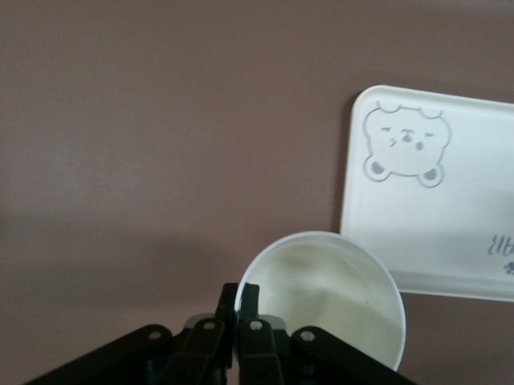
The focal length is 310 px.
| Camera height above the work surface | 13 inches |
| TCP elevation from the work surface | 7 inches |
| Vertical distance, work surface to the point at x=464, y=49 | 0 inches |
